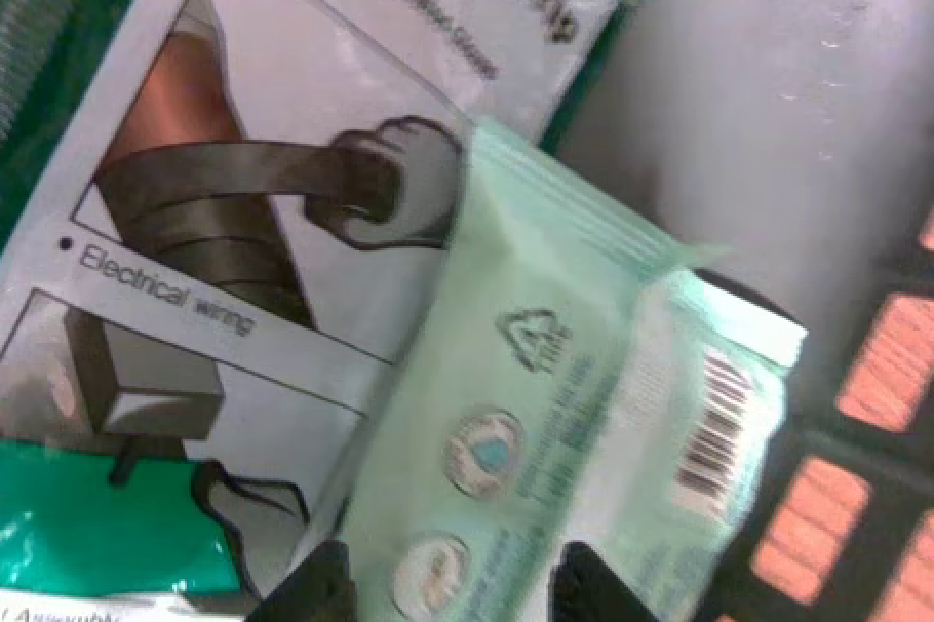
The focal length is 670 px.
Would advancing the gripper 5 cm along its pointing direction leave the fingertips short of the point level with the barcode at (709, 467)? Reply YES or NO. NO
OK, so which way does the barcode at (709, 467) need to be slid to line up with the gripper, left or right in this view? left
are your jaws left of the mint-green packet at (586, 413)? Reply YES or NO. YES
